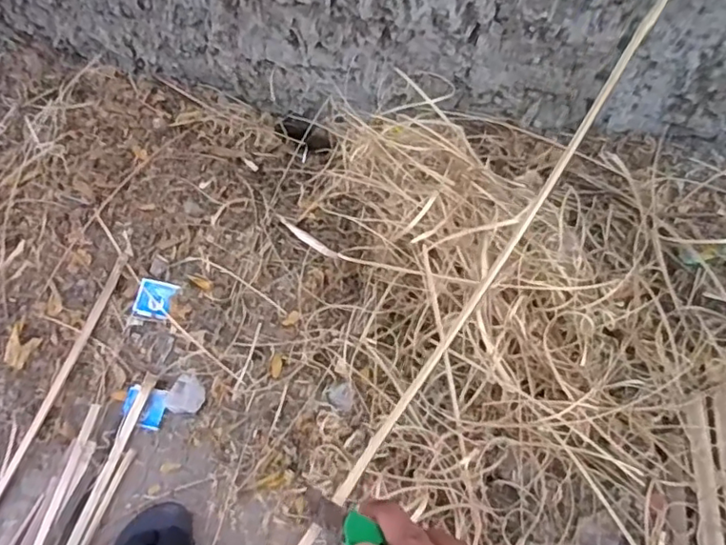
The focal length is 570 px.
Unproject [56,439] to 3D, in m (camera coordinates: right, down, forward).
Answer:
(-0.455, 0.248, 0.852)

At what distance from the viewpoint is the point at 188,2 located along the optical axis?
3.072 ft

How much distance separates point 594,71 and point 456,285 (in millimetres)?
424

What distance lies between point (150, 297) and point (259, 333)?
194 millimetres

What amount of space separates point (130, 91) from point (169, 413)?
596 millimetres

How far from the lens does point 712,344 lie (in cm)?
85.7

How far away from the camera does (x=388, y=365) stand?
2.817 feet

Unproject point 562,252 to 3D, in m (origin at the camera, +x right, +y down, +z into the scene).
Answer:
(0.285, -0.029, 0.819)

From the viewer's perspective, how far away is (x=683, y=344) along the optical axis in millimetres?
871

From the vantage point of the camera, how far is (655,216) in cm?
92.3

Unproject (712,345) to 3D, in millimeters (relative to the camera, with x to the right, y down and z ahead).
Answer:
(521, 109, 857)

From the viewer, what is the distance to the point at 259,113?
3.553 feet

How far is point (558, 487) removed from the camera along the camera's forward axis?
2.563 feet

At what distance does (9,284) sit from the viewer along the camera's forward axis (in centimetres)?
92.7

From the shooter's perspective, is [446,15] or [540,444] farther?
[446,15]

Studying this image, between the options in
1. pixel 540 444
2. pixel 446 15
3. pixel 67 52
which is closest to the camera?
pixel 540 444

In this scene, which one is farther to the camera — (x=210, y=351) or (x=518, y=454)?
(x=210, y=351)

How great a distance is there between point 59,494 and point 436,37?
876 millimetres

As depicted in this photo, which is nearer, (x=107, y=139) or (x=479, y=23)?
(x=479, y=23)

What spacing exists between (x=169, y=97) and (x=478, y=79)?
1.854 feet

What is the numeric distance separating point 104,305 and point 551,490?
0.73 meters

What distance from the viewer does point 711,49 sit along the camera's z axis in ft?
2.75

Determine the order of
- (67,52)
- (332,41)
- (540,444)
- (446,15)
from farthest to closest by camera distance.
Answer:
1. (67,52)
2. (332,41)
3. (446,15)
4. (540,444)
